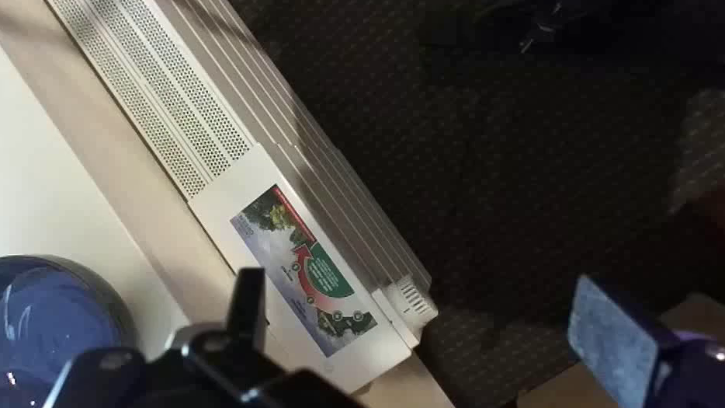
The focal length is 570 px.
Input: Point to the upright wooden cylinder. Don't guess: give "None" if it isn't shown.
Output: None
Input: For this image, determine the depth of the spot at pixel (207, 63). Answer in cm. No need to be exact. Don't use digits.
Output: Seventy centimetres
